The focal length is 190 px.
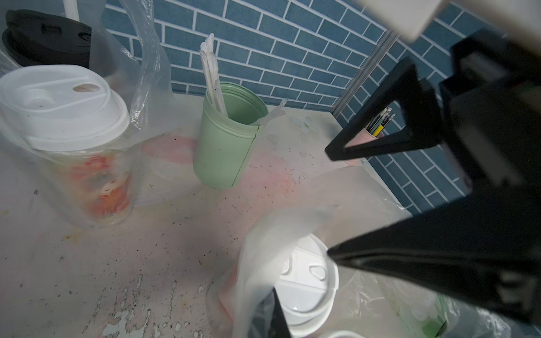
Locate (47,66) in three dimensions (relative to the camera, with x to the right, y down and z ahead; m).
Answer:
(-0.193, -0.097, 0.169)

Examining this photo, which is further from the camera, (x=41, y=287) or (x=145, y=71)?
(x=41, y=287)

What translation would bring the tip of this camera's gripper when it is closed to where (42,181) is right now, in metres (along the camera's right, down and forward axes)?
(-0.197, -0.051, 0.073)

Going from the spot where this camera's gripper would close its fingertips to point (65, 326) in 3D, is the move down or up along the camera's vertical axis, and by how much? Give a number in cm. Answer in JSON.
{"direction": "down", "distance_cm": 10.1}

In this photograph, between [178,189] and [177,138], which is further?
[177,138]

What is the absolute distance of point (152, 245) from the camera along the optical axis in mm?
287

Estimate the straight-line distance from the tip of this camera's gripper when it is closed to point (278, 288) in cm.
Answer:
2.4

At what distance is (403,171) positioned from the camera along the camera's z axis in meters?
0.69

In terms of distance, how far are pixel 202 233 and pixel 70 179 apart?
0.620ft

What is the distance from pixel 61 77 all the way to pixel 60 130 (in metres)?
0.06

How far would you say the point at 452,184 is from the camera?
1.937 feet

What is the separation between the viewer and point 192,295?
0.27 m

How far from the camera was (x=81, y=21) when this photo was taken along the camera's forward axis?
228 mm

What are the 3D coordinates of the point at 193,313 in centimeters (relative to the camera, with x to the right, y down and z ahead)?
(-9.9, 17.1, 26.3)

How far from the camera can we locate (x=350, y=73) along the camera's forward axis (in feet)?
2.46

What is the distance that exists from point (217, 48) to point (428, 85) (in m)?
0.51

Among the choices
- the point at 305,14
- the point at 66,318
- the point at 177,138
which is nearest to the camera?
the point at 66,318

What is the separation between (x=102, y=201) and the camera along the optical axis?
22.3 cm

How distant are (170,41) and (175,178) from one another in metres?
0.31

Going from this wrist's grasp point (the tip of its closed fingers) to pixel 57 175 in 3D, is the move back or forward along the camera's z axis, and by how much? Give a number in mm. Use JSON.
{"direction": "forward", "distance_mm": 70}

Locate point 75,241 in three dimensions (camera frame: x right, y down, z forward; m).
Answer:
(-0.254, 0.075, 0.254)

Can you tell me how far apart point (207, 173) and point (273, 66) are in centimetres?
41.6

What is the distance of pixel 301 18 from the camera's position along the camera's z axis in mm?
516

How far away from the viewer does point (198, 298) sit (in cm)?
27.5

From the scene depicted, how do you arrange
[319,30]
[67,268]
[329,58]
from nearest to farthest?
[67,268], [319,30], [329,58]

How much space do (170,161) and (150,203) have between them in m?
0.09

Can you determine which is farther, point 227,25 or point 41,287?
point 227,25
